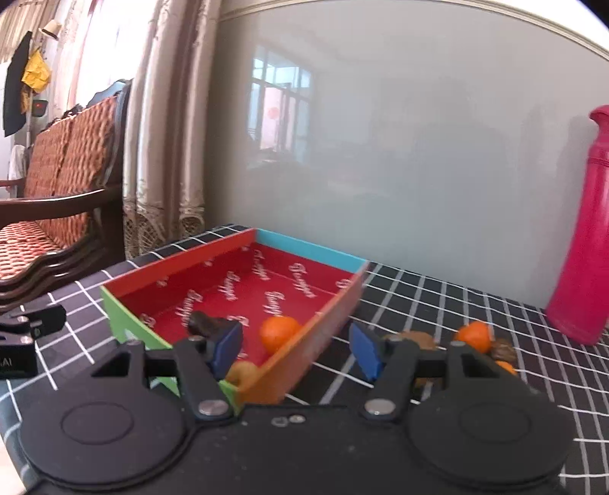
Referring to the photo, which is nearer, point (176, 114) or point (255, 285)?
point (255, 285)

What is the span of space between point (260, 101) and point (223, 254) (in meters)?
0.40

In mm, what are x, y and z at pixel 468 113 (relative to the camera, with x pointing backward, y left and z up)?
(-380, -294, 252)

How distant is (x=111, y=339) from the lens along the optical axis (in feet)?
0.75

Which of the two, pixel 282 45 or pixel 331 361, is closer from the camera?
pixel 331 361

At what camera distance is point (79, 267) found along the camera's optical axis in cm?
60.1

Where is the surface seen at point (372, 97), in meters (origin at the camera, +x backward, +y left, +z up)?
(-0.453, -0.137, 0.298)

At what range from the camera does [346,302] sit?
0.29 m

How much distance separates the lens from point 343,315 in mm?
298

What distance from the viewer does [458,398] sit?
2.13 inches

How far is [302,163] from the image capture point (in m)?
0.56

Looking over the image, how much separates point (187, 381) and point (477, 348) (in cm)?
28.6

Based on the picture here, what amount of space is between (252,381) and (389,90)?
51.0 centimetres

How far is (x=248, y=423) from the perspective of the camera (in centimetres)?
5.1

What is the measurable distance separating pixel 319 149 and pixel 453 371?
0.53 meters

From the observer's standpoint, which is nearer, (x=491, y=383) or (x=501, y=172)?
(x=491, y=383)

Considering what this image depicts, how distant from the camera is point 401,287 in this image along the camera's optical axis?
418mm
